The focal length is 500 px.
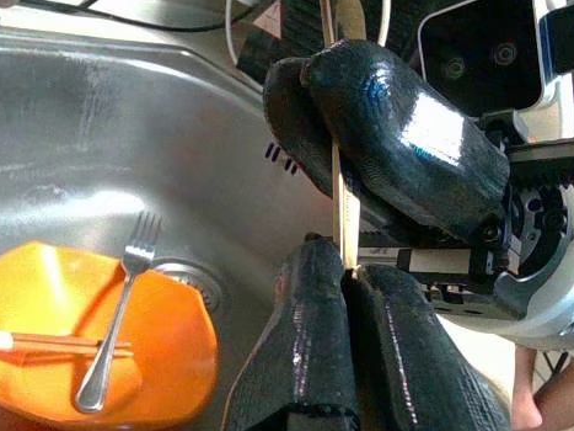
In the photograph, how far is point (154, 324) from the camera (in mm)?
438

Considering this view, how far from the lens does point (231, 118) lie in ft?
1.933

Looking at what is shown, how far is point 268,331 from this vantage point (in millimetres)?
74

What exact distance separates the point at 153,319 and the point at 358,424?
40.7 cm

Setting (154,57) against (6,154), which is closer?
(6,154)

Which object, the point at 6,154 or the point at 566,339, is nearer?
the point at 566,339

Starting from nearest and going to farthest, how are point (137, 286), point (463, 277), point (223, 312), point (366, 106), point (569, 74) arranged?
1. point (366, 106)
2. point (463, 277)
3. point (569, 74)
4. point (137, 286)
5. point (223, 312)

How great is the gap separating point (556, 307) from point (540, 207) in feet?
0.110

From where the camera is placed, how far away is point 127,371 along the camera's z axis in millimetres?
412

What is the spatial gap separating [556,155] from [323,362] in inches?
4.31

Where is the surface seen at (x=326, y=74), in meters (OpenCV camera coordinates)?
(0.008, -0.027, 0.097)

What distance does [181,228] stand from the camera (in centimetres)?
61.7

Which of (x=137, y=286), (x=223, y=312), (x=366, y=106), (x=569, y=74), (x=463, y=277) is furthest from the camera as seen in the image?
(x=223, y=312)

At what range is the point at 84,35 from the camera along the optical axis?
51.9cm

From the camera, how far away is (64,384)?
1.194 feet

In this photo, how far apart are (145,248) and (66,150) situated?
15.4 cm

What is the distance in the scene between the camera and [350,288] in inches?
3.67

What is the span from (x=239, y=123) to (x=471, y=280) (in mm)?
477

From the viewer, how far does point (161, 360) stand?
42.1 centimetres

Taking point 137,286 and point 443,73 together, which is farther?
point 137,286

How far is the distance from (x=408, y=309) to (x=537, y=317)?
0.108 metres

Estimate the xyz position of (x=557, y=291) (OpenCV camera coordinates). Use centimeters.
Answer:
(8.6, 2.4, 15.4)

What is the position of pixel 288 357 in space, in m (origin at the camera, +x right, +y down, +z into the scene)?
(0.000, 0.019, 0.065)
